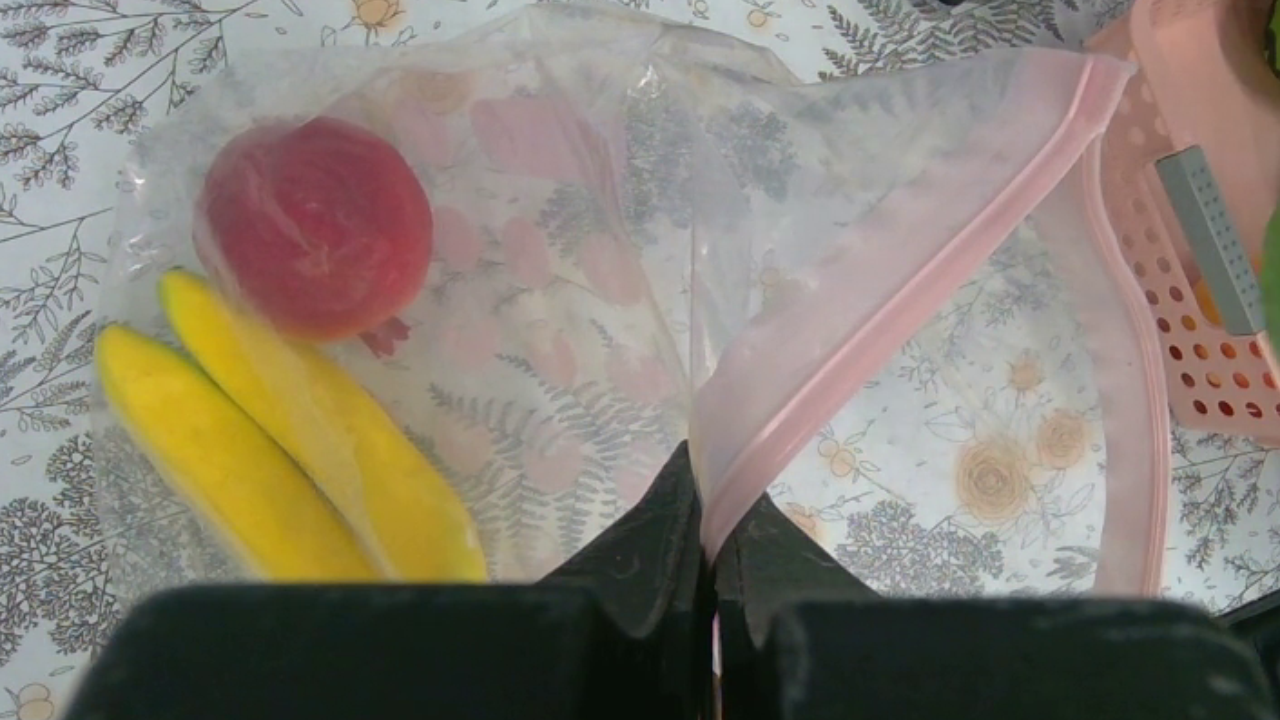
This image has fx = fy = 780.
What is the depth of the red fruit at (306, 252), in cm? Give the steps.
True span ≈ 7.3 cm
Edges: (282, 331), (347, 123)
Span in the image = √((347 - 282)² + (331 - 123)²) = 218 px
Distance = focal length · true span / span in the image = 780 · 7.3 / 218 = 26.1 cm
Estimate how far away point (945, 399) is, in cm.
37.1
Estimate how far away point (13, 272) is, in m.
0.29
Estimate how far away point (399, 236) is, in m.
0.27
